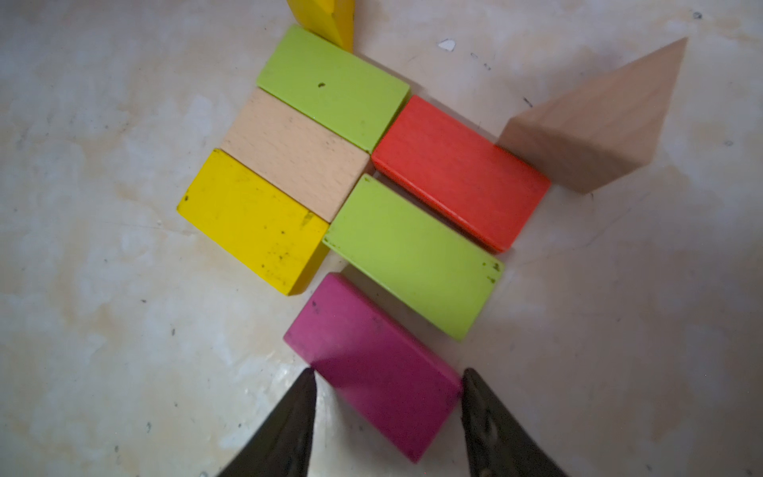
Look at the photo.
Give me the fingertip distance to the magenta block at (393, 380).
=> The fingertips are 8 mm from the magenta block at (393, 380).
